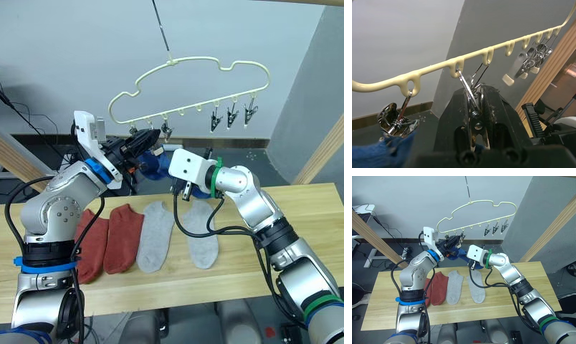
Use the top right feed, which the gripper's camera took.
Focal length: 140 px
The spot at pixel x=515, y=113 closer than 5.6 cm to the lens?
no
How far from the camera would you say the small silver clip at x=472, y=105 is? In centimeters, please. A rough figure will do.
approximately 9 cm
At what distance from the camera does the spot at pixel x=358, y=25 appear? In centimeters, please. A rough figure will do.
approximately 59 cm
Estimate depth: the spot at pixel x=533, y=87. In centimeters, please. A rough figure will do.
approximately 45 cm
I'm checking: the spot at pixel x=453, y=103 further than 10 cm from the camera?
no
